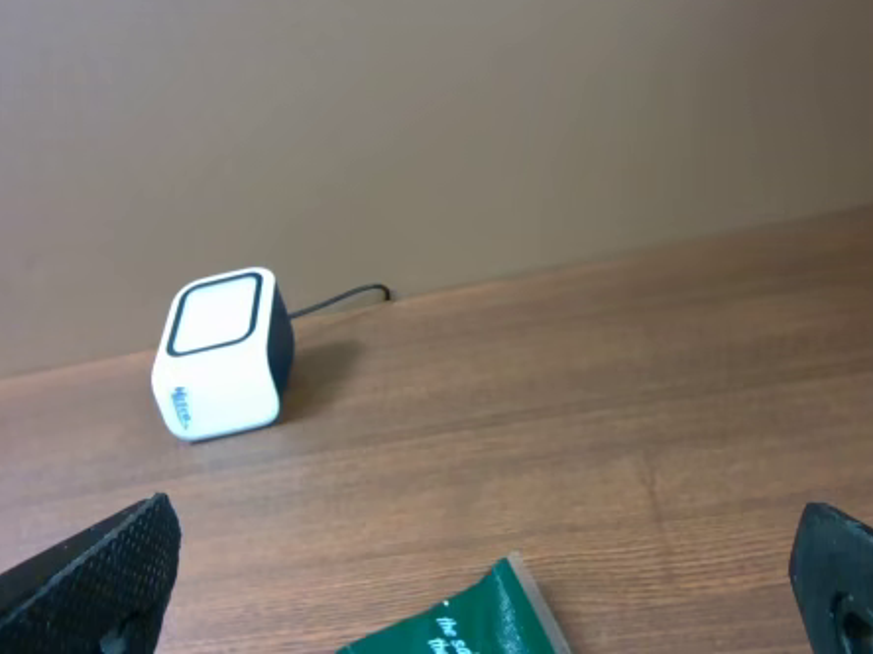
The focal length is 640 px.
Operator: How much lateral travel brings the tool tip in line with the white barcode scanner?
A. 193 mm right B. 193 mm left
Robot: B. 193 mm left
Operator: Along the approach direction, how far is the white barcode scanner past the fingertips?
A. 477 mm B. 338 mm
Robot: B. 338 mm
